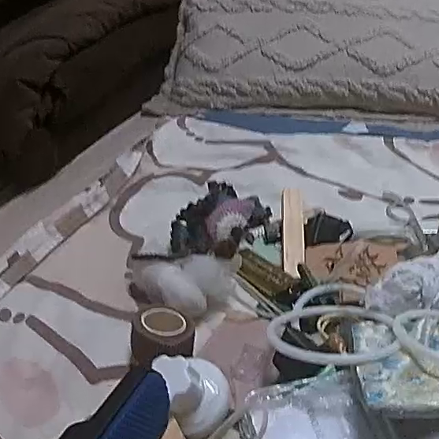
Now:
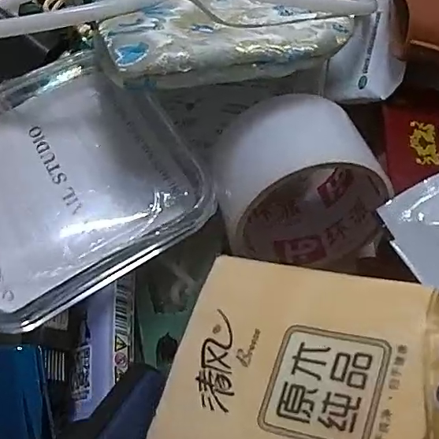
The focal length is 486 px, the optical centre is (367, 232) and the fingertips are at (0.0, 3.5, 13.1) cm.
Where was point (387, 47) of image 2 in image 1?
out of view
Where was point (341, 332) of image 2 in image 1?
out of view
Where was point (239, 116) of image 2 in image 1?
[428, 434]
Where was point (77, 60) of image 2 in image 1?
[339, 376]
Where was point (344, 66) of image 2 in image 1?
out of view
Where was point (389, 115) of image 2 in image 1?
out of view
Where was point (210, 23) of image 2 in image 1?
[419, 374]
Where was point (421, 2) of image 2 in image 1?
out of view
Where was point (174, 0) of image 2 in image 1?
[400, 354]
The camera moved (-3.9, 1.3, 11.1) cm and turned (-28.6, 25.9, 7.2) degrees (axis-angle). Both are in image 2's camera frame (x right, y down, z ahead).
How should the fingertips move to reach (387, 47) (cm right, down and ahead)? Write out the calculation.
Match in image 1: out of view, so can't triangulate
Estimated depth ≈ 16.1 cm
Right of the camera ≈ 0.7 cm
Down from the camera ≈ -6.5 cm
From the fingertips = (right, down, depth) − fingertips = (0.7, -6.5, 16.1) − (0.0, 3.5, 13.1) = (0.7, -10.0, 3.0) cm
Between the fingers? no
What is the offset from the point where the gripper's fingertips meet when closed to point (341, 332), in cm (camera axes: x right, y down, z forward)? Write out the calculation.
Match in image 1: out of view, so can't triangulate
Estimated depth ≈ 9.9 cm
Right of the camera = (x − centre x) × depth ÷ focal length = (341 − 367) × 9.9 ÷ 486 = -0.5 cm
Down from the camera = (y − centre y) × depth ÷ focal length = (332 − 232) × 9.9 ÷ 486 = 2.0 cm
From the fingertips = (right, down, depth) − fingertips = (-0.5, 2.0, 9.9) − (0.0, 3.5, 13.1) = (-0.5, -1.5, -3.2) cm
Between the fingers? no
